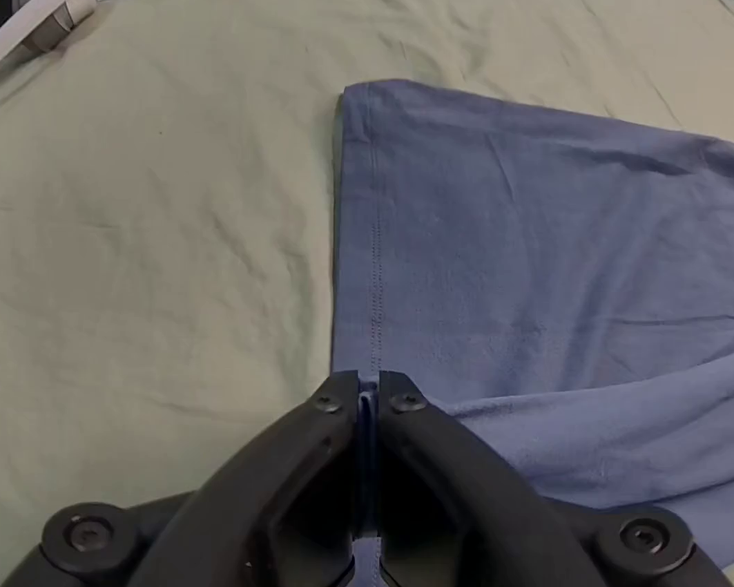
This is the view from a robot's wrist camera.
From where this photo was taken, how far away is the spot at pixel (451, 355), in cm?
17.0
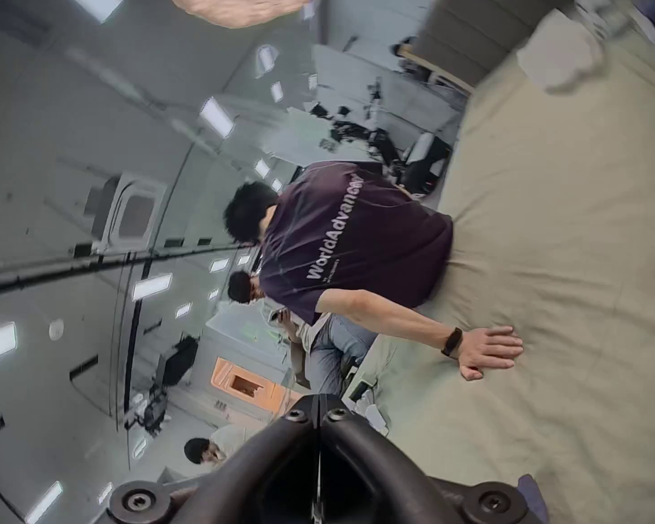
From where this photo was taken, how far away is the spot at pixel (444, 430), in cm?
37.1
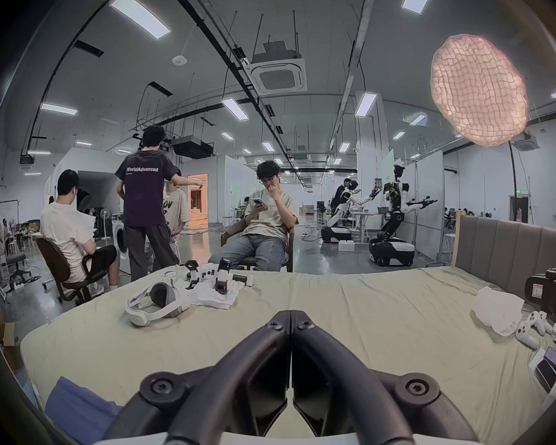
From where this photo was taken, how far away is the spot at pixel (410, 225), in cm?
309.0
